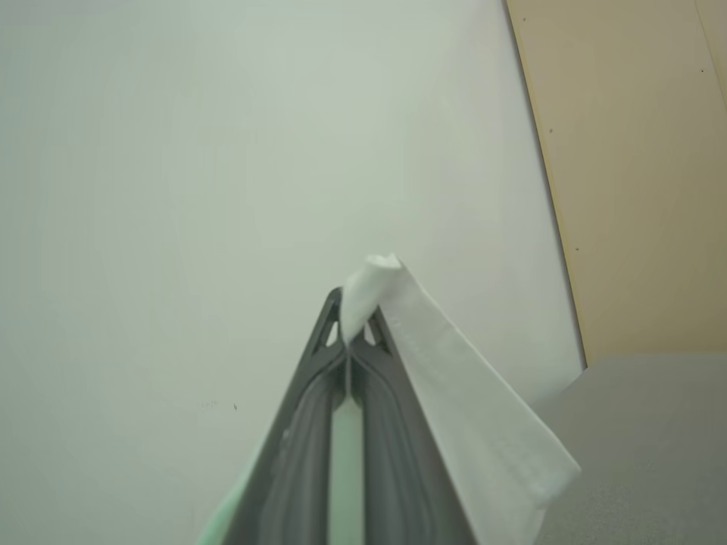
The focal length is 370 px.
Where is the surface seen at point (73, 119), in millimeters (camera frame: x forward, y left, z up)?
(419, 353, 186)

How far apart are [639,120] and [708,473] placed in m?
1.04

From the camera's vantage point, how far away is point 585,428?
0.79 meters

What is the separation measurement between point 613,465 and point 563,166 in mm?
1018

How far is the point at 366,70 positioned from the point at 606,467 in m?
0.88

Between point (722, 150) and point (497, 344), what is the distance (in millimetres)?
851

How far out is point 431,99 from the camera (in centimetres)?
98.4

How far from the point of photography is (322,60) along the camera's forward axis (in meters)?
0.72

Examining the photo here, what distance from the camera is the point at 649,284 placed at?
1218 mm

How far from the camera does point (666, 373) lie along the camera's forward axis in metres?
0.99

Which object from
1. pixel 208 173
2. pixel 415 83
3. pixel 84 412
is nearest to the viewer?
pixel 84 412

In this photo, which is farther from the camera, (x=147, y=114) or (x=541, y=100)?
(x=541, y=100)

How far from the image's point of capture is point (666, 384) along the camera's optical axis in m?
0.92

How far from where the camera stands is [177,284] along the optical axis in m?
0.49

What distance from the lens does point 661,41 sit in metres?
1.09

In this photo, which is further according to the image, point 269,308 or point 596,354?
point 596,354

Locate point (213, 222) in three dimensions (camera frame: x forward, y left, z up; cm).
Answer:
(53.5, 22.1, 7.3)

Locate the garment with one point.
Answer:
(465, 409)
